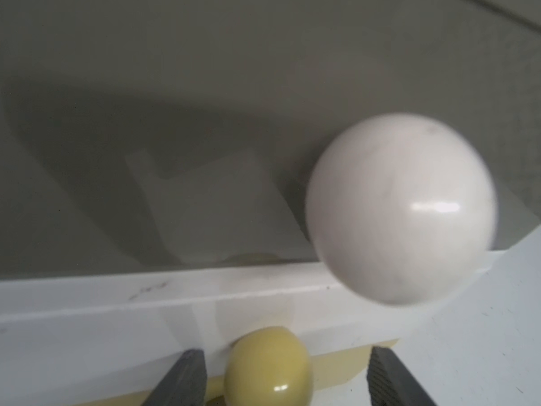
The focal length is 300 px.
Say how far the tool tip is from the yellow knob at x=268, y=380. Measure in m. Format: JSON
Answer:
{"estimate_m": 0.006}
